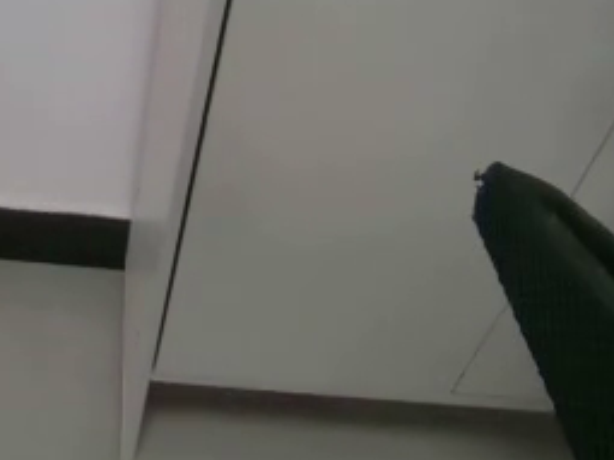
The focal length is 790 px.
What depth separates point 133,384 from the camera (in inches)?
26.54

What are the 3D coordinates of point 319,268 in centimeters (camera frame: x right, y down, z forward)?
(0.6, 2.9, 60.1)

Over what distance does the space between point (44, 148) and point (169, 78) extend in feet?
0.934

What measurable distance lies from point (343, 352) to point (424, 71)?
0.858 ft

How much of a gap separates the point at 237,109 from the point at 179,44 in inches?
3.25

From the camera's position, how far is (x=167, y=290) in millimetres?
586

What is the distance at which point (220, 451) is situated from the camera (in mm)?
768

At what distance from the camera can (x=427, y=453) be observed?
84.5cm

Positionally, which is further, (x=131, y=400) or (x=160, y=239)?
(x=131, y=400)

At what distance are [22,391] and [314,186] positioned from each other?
408 mm

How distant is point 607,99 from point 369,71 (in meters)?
0.158

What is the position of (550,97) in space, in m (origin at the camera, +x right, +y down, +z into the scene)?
(0.147, -0.084, 0.540)

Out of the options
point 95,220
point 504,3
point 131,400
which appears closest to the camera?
point 504,3

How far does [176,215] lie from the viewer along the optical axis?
1.769ft

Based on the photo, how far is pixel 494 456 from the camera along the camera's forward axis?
86.9 centimetres

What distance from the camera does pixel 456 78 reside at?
51.5 centimetres

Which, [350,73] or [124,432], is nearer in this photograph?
[350,73]

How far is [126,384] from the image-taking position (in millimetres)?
715

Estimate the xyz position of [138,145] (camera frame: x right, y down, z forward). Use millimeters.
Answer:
(-182, -91, 830)

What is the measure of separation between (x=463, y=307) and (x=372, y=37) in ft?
0.852

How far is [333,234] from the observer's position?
0.581 m

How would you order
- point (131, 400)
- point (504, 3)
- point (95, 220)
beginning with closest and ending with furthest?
point (504, 3)
point (131, 400)
point (95, 220)
